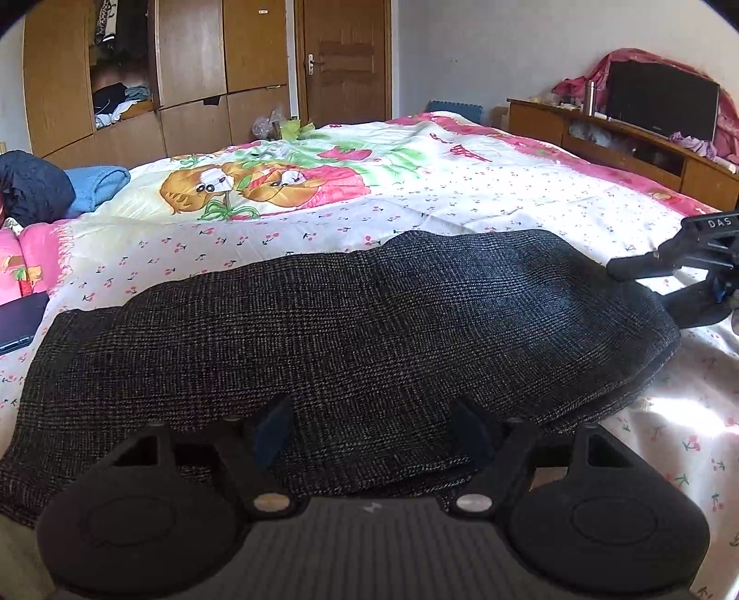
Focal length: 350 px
* **depth of the surface at [118, 472] (feet):** 0.2
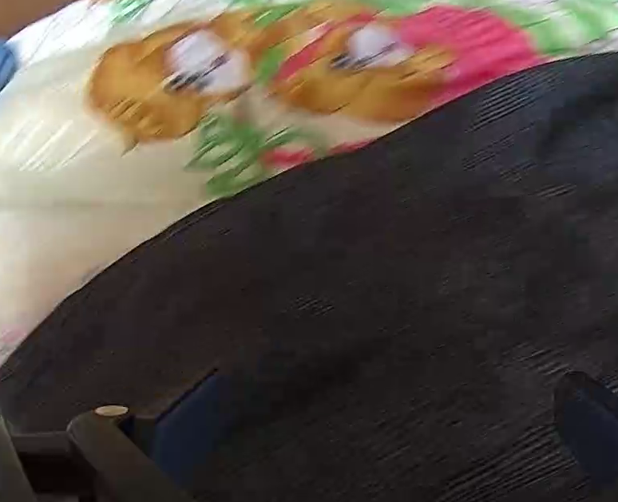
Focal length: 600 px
* **depth of the surface at [508, 495] (feet):** 0.5
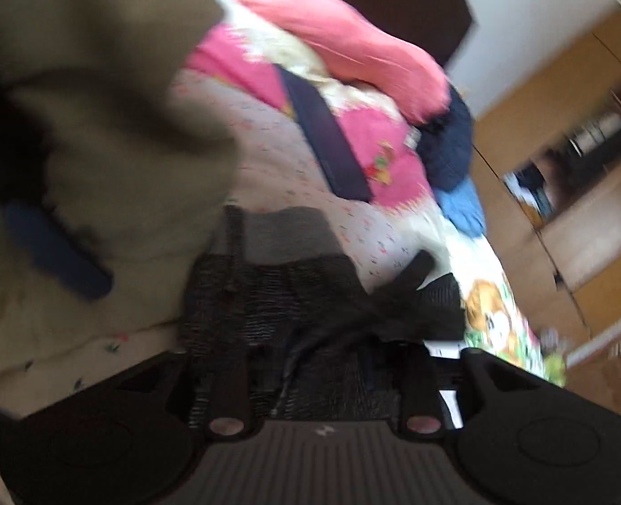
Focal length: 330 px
* **depth of the surface at [554, 298] (feet):** 5.3
